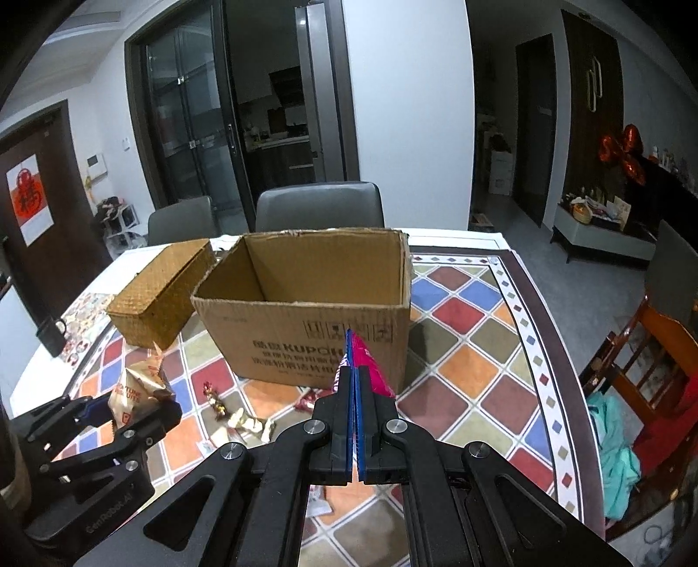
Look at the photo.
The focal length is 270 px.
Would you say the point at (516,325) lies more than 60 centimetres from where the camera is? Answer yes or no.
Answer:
No.
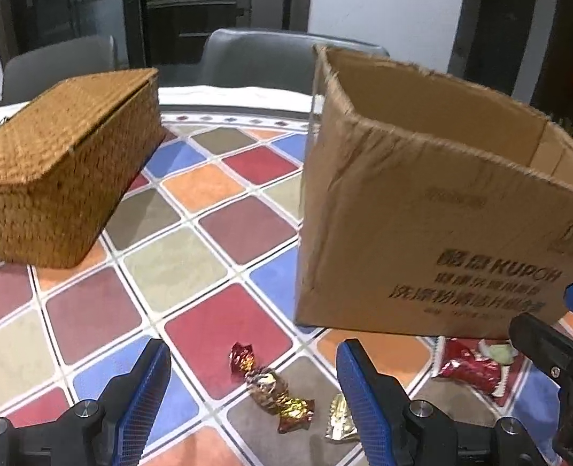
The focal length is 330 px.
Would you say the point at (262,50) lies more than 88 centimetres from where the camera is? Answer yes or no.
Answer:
No.
